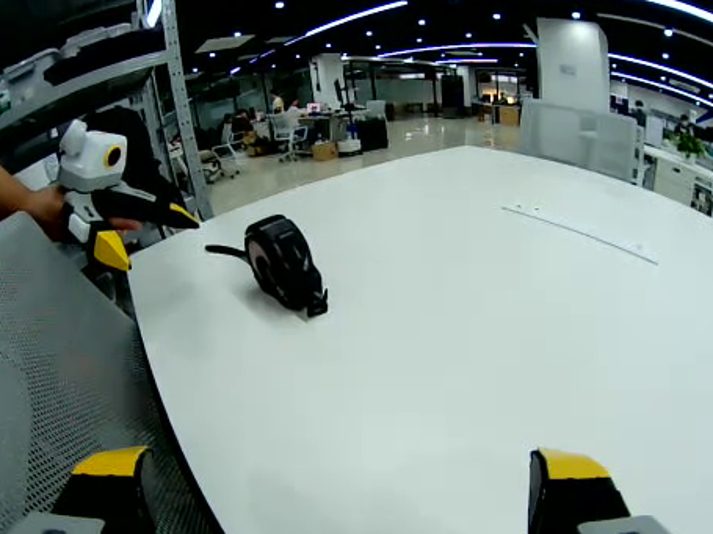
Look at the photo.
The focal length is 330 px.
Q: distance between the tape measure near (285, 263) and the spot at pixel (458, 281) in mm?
187 mm
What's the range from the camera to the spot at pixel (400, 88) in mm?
5771 mm
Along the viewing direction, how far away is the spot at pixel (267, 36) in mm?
4858 mm
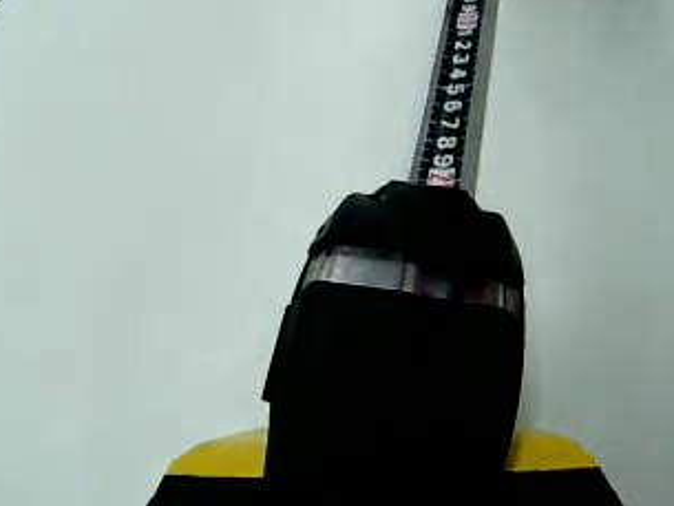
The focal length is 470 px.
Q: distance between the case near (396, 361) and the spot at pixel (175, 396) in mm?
113 mm
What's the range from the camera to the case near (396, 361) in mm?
78 mm
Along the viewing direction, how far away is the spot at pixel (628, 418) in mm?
134 mm
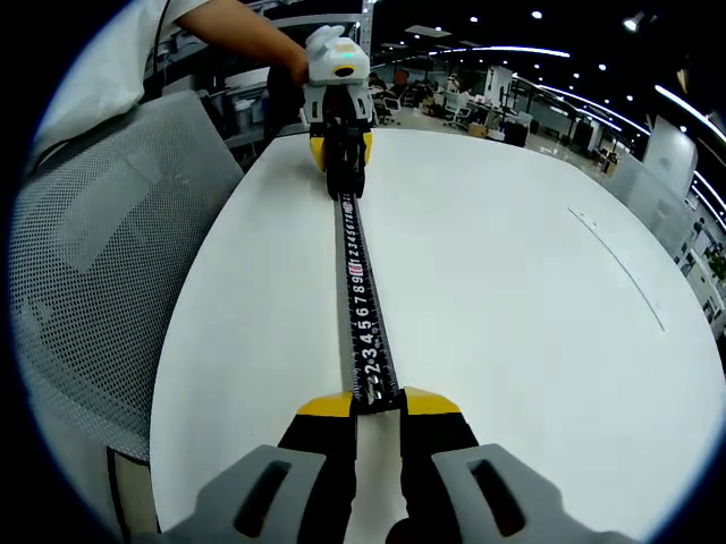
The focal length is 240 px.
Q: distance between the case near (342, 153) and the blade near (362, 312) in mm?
198 mm
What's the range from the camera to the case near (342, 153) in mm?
255 mm
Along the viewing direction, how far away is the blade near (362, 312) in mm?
155 mm
